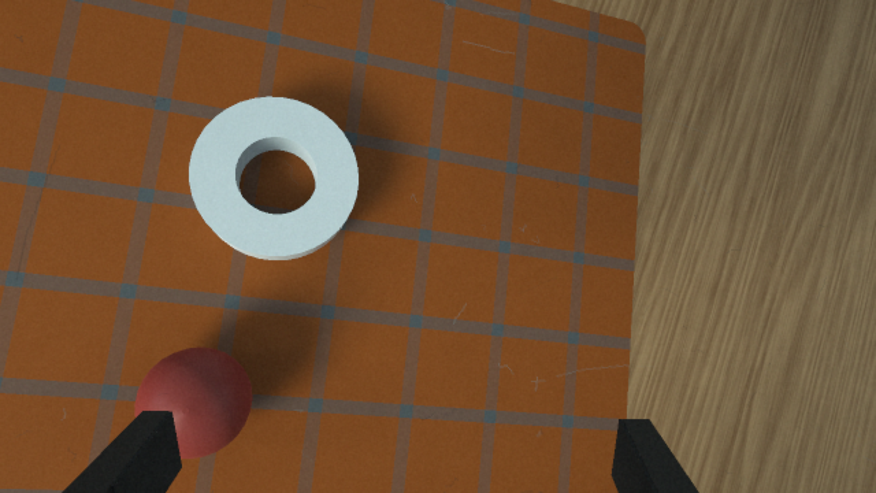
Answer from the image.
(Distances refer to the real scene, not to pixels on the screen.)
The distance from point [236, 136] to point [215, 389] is 9.8 cm.
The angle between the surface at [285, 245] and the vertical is 90 deg.
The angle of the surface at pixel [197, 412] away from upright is 79 deg.
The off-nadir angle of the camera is 16 deg.
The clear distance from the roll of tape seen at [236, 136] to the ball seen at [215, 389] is 3.9 cm.
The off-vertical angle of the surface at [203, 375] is 52 deg.
